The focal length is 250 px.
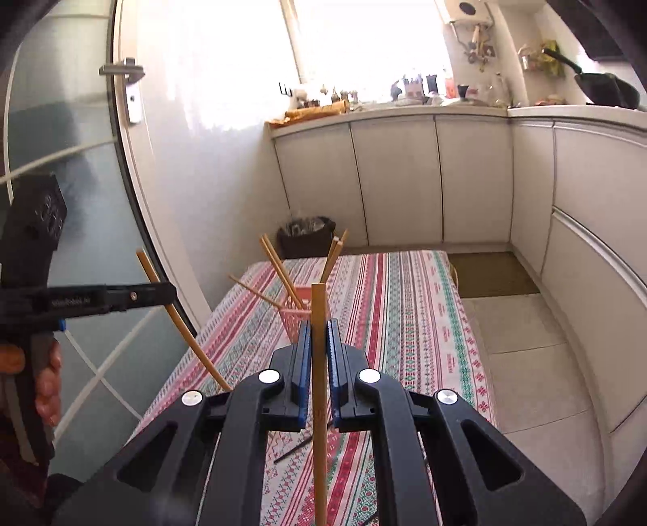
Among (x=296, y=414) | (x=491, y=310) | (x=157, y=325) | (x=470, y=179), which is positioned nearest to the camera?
(x=296, y=414)

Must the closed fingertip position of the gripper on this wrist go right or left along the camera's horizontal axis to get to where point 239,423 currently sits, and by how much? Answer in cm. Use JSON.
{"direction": "left", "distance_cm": 2.3}

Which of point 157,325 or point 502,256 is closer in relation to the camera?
point 157,325

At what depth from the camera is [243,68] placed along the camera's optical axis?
2.811 ft

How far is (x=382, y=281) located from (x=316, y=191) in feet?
2.585

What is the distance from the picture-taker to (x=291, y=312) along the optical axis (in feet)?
1.354

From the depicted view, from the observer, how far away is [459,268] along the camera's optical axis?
1.099 meters

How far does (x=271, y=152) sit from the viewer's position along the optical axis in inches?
45.41

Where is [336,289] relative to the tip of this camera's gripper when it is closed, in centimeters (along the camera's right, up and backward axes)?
(4.1, -1.6, -48.0)

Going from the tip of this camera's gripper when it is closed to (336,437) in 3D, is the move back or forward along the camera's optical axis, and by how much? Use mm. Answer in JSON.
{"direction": "forward", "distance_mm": 158}

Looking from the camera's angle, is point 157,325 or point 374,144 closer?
point 157,325

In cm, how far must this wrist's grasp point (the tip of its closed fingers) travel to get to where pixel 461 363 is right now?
34.0

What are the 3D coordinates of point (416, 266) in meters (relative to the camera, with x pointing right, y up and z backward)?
(0.257, 0.003, -0.621)

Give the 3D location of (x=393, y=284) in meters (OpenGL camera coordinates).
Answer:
(0.179, -0.040, -0.583)

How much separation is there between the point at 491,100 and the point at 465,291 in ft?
3.952

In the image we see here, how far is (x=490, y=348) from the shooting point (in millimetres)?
665

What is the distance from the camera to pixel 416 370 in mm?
364

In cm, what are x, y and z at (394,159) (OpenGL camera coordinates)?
(35.5, 50.8, -105.0)

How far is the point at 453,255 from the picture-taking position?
1197mm

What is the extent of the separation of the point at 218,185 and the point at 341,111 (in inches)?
27.01

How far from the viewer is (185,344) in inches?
20.19

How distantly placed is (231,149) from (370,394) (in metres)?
0.996

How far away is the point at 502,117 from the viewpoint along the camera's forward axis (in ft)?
2.510

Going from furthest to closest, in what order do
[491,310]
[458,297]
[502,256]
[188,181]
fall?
[502,256]
[491,310]
[188,181]
[458,297]

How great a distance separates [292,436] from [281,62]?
6.117 feet

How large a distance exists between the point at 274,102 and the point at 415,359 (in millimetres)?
1401
